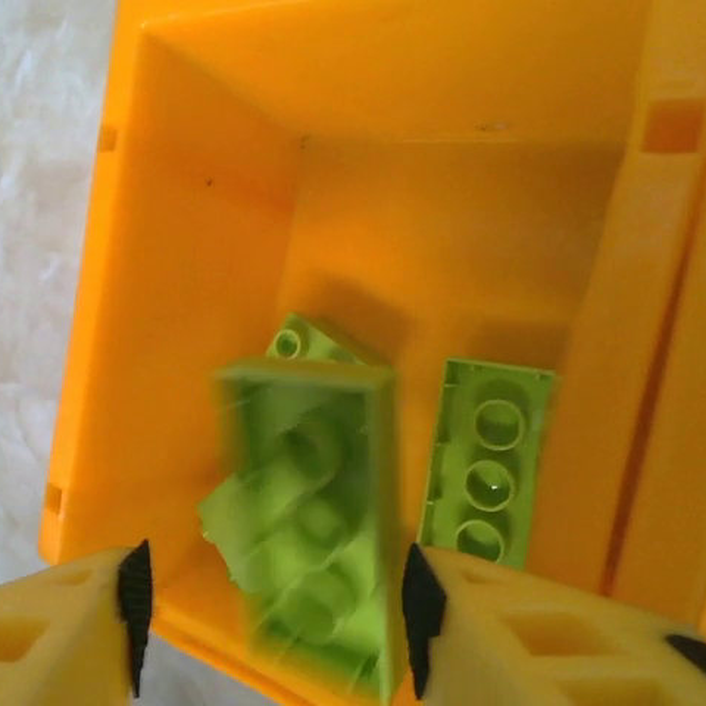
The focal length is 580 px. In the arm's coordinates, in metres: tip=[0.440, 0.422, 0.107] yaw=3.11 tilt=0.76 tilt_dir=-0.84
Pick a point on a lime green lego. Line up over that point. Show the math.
Lime green lego: at (494, 405)
Where the gripper would land: (430, 505)
Gap right in the image: about 0.017 m
Gap up in the image: about 0.028 m
Image right, in the arm's axes = (cos(yaw), sin(yaw)) = (cos(3.11), sin(3.11)) = (-1.000, 0.032)
Image up, in the arm's axes = (-sin(yaw), cos(yaw)) = (-0.032, -1.000)
Move = gap right * image right + gap up * image up = 0.017 * (-1.000, 0.032) + 0.028 * (-0.032, -1.000) = (-0.018, -0.027) m
Target = tip + move = (0.440, 0.422) + (-0.018, -0.027) = (0.422, 0.395) m
Distance to move = sqrt((-0.018)^2 + (-0.027)^2) = 0.032 m
Lined up before the move (within 0.02 m)? 0.032 >= 0.02, so no
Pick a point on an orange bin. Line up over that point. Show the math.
Orange bin: at (465, 180)
Where the gripper would land: (430, 505)
Gap right in the image: about 0.009 m
Gap up in the image: about 0.092 m
Image right, in the arm's axes = (cos(yaw), sin(yaw)) = (cos(3.11), sin(3.11)) = (-1.000, 0.032)
Image up, in the arm's axes = (-sin(yaw), cos(yaw)) = (-0.032, -1.000)
Move = gap right * image right + gap up * image up = 0.009 * (-1.000, 0.032) + 0.092 * (-0.032, -1.000) = (-0.012, -0.092) m
Target = tip + move = (0.440, 0.422) + (-0.012, -0.092) = (0.428, 0.330) m
Distance to move = sqrt((-0.012)^2 + (-0.092)^2) = 0.093 m
Lined up before the move (within 0.02 m)? 0.093 >= 0.02, so no
